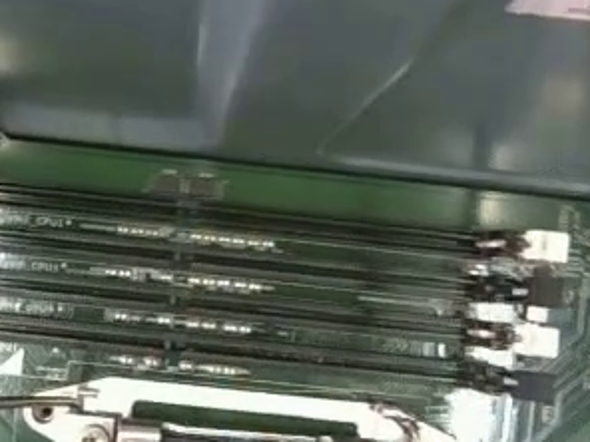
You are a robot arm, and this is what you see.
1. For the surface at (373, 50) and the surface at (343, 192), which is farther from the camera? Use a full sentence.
Of the surface at (373, 50) and the surface at (343, 192), the camera is farther from the surface at (343, 192).
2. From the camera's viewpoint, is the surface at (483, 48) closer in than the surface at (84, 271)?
Yep
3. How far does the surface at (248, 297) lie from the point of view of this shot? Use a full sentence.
The photo places the surface at (248, 297) at a depth of 186 millimetres.
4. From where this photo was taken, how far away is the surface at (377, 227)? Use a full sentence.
From the lens, the surface at (377, 227) is about 191 millimetres away.
